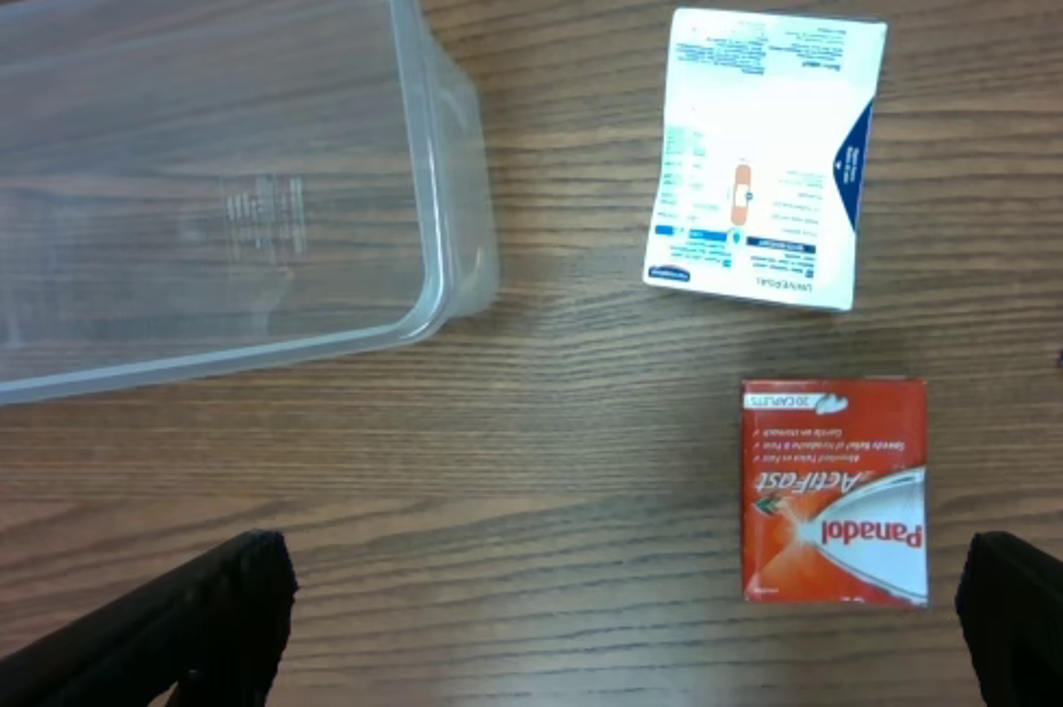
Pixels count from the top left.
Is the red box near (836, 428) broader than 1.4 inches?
yes

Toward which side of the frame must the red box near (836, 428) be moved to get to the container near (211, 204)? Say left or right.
left

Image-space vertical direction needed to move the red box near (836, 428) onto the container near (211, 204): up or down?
up

